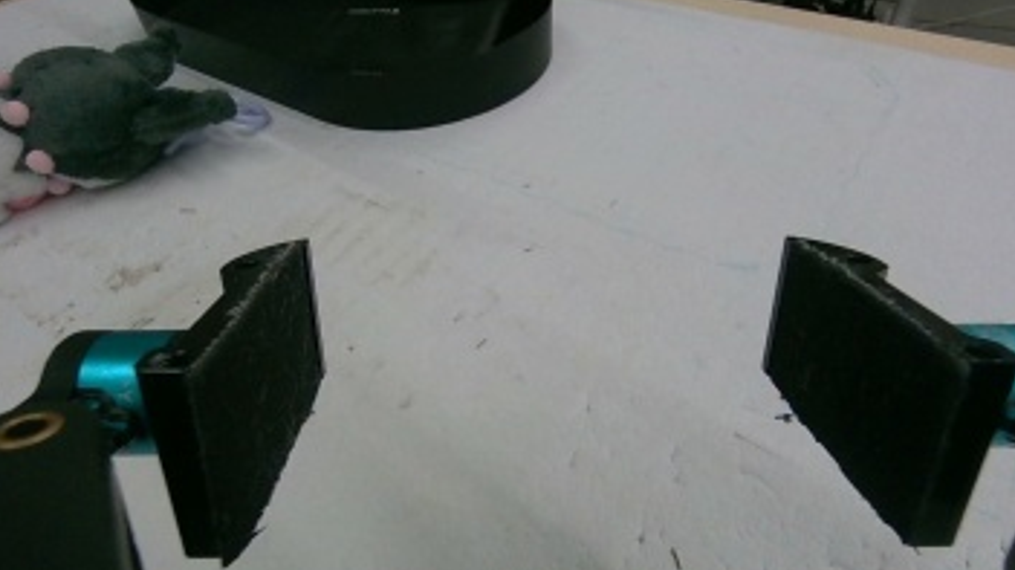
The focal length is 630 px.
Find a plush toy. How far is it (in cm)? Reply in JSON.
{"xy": [70, 120], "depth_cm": 26.5}
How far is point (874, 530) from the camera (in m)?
0.156
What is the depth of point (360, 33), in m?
0.361
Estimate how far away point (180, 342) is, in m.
0.077
